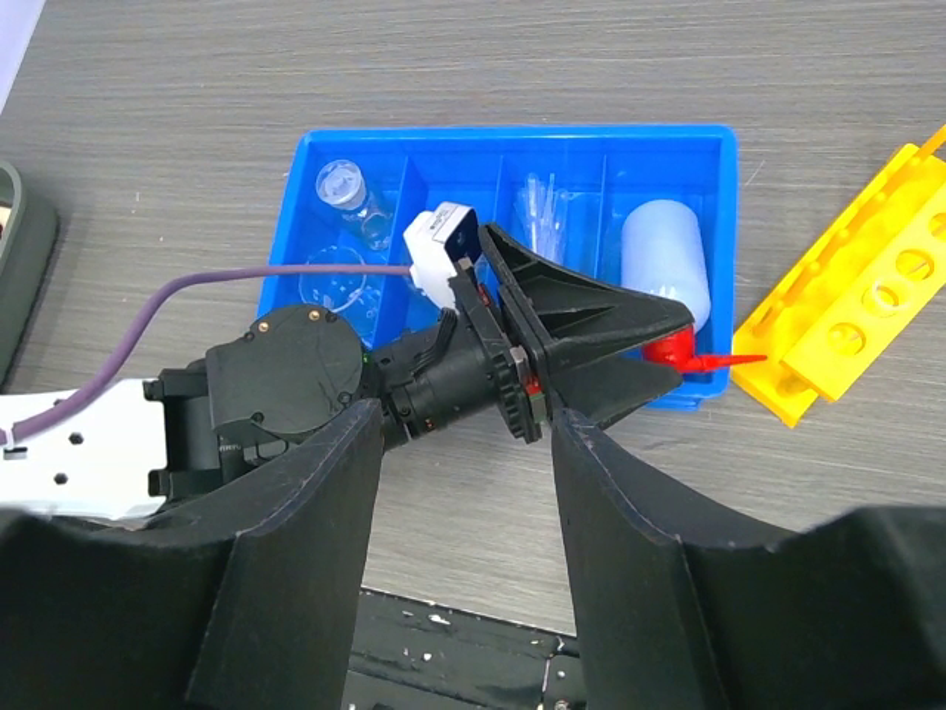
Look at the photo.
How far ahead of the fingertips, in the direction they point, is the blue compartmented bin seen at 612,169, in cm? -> About 33 cm along the axis.
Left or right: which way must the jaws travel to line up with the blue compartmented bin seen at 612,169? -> Right, I think.
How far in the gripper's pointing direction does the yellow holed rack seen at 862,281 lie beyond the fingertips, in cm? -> 18 cm from the fingertips.
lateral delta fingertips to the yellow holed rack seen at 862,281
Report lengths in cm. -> Just about 24 cm right.
